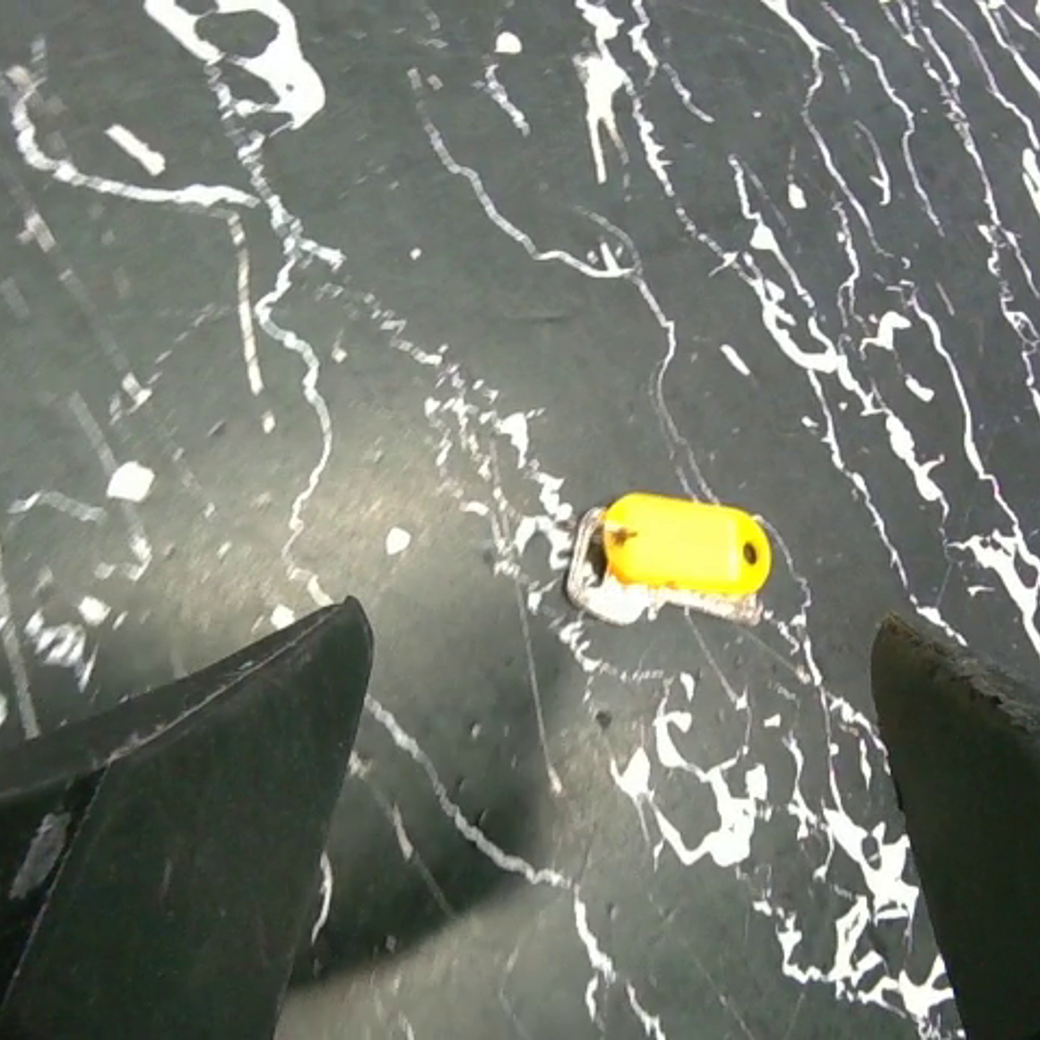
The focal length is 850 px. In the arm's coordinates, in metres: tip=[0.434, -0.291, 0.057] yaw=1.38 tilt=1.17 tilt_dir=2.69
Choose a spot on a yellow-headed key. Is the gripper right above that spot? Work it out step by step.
Yellow-headed key: at (664, 542)
Where the gripper would land: (525, 649)
Offset right in the image ≈ 0.030 m
Offset up in the image ≈ 0.025 m
Image right, in the arm's axes = (cos(yaw), sin(yaw)) = (cos(1.38), sin(1.38)) = (0.190, 0.982)
Image up, in the arm's axes = (-sin(yaw), cos(yaw)) = (-0.982, 0.190)
Move = offset right × image right + offset up × image up = 0.030 × (0.190, 0.982) + 0.025 × (-0.982, 0.190) = (-0.019, 0.034) m
Goal = tip + move = (0.434, -0.291) + (-0.019, 0.034) = (0.415, -0.257) m
Length of the move = √((-0.019)² + 0.034²) = 0.039 m
Lined up (within 0.02 m)? 0.039 ≥ 0.02, so no
